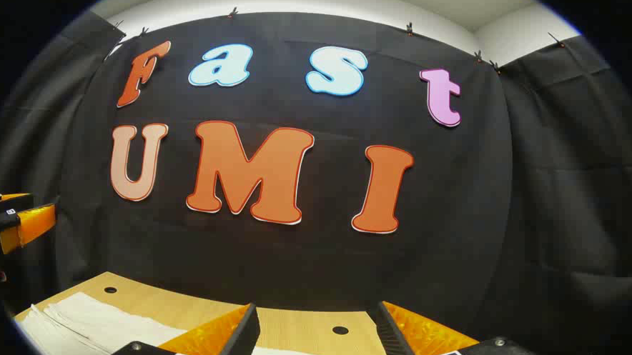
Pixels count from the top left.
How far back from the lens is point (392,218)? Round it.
Roughly 62 cm from the viewpoint.
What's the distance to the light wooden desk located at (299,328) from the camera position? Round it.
Roughly 54 cm.
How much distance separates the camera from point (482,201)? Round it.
Close to 66 cm.
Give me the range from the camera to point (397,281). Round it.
Depth: 62 cm.
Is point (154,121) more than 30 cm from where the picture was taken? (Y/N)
Y
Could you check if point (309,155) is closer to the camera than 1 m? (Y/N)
Y
